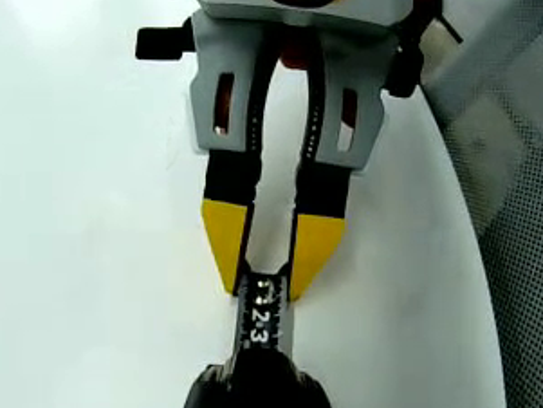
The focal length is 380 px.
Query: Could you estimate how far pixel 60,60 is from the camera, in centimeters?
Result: Pixel 60,60 is at a depth of 36.0 centimeters.
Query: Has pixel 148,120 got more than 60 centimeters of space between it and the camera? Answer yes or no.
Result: no
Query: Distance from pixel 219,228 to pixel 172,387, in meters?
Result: Pixel 172,387 and pixel 219,228 sit about 0.078 meters from each other.
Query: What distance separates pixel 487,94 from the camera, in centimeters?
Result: Along the camera's viewing axis, pixel 487,94 is 28.8 centimeters out.
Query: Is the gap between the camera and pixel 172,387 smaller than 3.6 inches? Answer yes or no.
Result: no
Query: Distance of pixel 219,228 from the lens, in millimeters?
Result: The camera sees pixel 219,228 at a depth of 176 millimeters.
